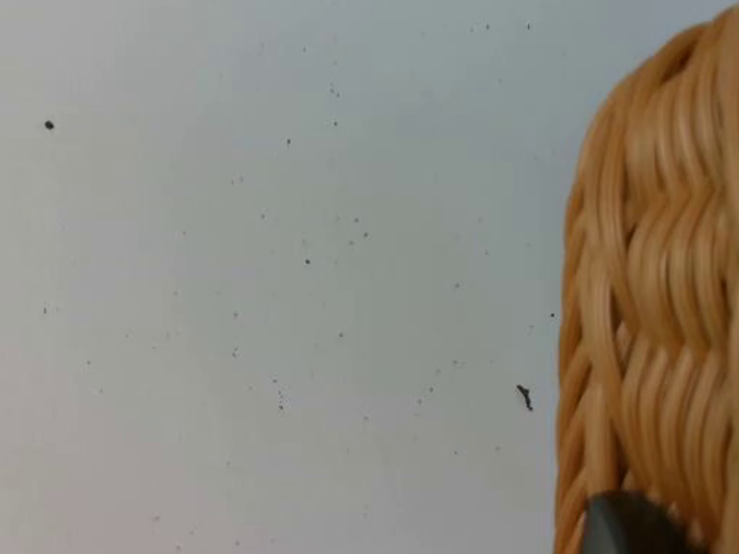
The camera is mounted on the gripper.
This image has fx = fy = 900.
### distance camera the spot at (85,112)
0.261 m

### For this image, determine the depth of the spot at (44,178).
0.252 m

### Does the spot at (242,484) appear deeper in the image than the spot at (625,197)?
yes

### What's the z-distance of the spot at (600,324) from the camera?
0.107 m

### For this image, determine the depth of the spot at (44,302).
0.246 m

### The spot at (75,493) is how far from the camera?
0.241 m

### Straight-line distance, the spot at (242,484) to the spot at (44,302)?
0.075 m

